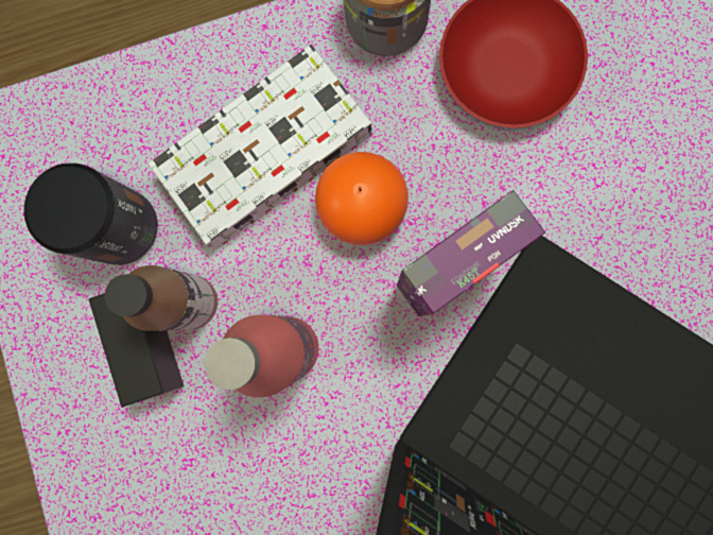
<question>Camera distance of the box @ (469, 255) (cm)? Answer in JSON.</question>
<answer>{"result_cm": 43}</answer>
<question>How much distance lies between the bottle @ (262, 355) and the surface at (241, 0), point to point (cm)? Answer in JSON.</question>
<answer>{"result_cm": 143}</answer>
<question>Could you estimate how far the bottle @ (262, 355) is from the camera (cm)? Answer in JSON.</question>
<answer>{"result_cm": 41}</answer>
